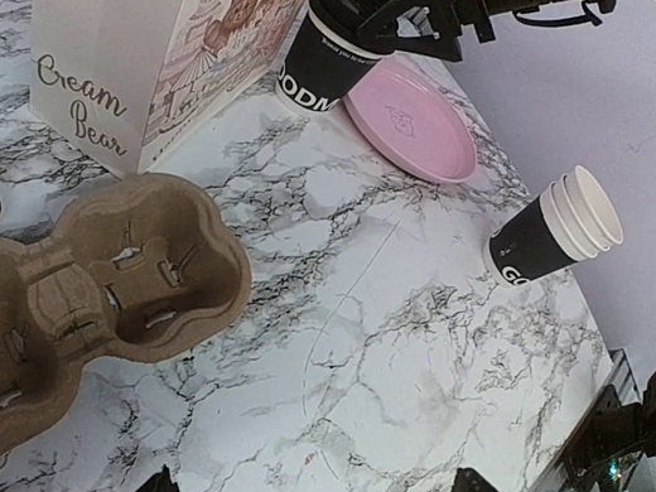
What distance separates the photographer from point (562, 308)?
0.509 meters

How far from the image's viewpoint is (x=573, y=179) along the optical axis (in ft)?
1.187

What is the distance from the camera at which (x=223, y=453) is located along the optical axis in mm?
225

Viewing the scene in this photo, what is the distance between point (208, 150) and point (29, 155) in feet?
0.461

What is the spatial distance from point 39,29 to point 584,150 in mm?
712

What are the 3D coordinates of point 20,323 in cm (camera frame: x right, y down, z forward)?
(-16.5, 3.9, 18.4)

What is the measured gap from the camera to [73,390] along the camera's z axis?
164 mm

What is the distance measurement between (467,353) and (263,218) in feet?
0.721

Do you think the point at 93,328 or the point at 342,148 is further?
the point at 342,148

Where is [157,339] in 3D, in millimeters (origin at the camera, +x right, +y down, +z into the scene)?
(-87, 47, 201)

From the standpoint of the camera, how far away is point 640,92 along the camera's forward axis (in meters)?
0.506

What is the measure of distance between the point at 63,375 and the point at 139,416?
0.060 metres

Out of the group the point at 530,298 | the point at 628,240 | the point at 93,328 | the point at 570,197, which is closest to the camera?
the point at 93,328

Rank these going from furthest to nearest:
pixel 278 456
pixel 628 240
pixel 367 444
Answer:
pixel 628 240, pixel 367 444, pixel 278 456

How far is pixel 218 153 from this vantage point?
1.088 feet

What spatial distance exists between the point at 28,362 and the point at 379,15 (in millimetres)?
327

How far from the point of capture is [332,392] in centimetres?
28.2

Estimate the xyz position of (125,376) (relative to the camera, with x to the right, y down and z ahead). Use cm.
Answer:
(-11.6, 7.4, 21.7)

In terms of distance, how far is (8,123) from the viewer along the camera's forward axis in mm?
244

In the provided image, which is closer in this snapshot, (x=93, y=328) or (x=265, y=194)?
(x=93, y=328)

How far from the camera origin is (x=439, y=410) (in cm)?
32.2

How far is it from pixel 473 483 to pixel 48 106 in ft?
1.065
